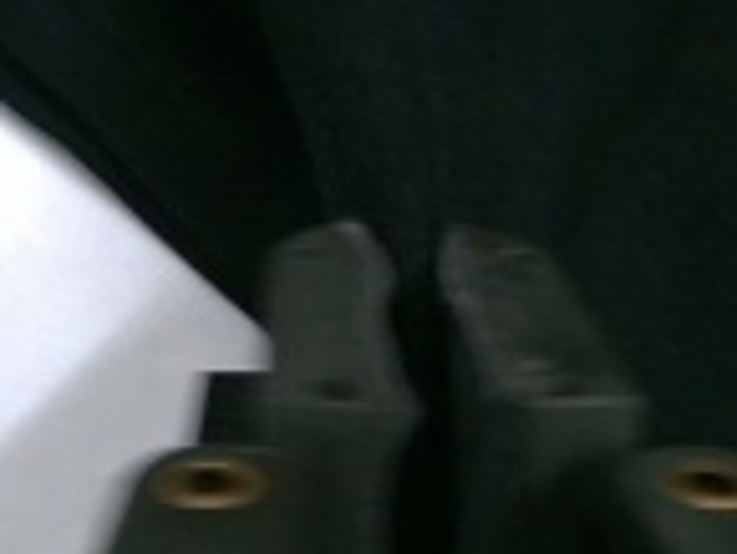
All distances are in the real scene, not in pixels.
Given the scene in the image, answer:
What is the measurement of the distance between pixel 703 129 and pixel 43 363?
8.7 centimetres

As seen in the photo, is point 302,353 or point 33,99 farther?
point 33,99

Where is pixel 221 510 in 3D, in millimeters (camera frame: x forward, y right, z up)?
(71, -10, -15)

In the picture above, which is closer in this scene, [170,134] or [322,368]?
[322,368]

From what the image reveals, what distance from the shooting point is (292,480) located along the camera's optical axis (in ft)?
0.243

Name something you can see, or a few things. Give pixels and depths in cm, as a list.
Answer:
- cloth (627,38): 15.0 cm

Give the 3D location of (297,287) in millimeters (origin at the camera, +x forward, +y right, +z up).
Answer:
(99, -6, -1)

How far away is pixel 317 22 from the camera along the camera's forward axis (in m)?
0.131

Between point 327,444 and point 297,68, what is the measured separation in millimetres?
60

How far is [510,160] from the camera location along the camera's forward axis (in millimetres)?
133

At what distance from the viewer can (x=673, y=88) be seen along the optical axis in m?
0.145

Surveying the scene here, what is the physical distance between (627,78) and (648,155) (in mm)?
12

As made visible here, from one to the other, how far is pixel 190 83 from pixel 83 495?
5.1 centimetres

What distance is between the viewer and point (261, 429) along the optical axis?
8.3cm

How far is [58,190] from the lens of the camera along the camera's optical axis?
0.137 m

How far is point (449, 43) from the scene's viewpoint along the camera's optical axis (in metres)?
0.141

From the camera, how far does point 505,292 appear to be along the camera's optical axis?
96 millimetres
